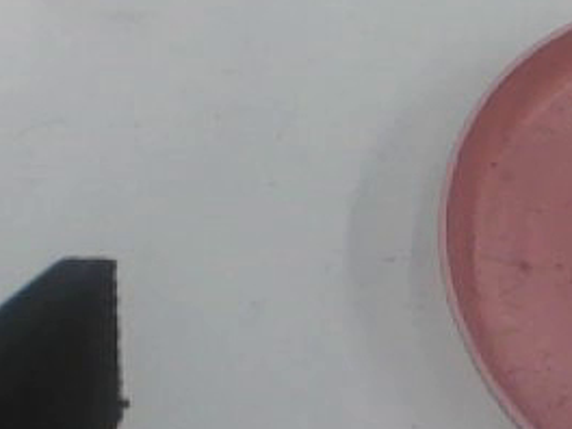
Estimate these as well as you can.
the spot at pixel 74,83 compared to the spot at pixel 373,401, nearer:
the spot at pixel 373,401
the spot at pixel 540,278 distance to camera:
0.386 metres
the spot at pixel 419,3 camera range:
0.468 metres
